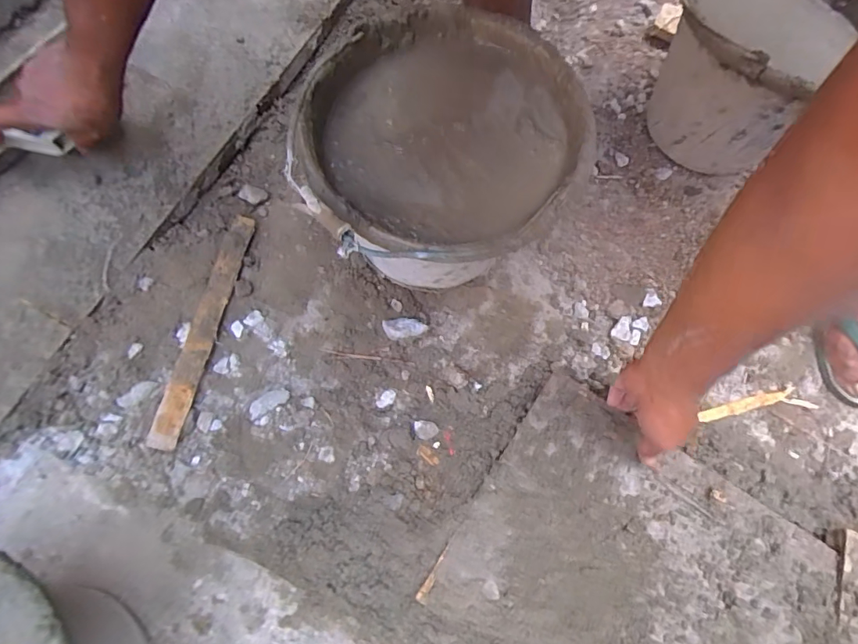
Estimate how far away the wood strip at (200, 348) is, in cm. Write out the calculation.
Edges: (247, 217), (157, 450)
Real size ≈ 30.0 cm
Size in pixels = √((247 − 157)² + (450 − 217)²) = 250 px
Focal length ≈ 460 px
Depth = focal length × real size ÷ size in pixels = 460 × 30.0 ÷ 250 = 55.2 cm
